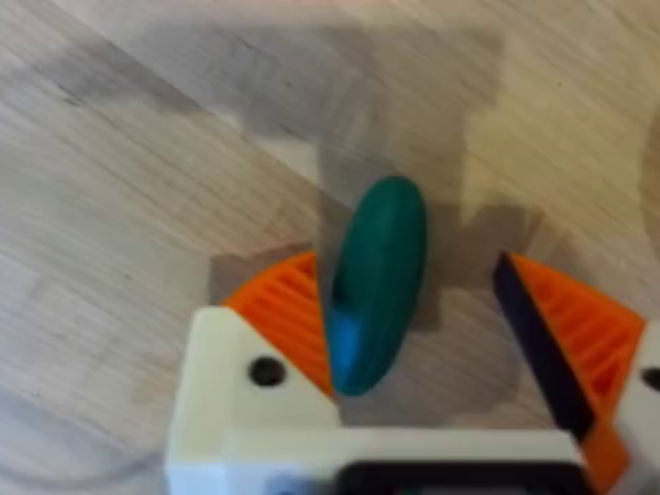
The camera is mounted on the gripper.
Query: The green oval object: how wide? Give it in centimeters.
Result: 3.1
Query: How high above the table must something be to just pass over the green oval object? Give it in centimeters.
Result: 3.1
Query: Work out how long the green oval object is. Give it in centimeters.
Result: 8.6
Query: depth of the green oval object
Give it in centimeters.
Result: 17.8
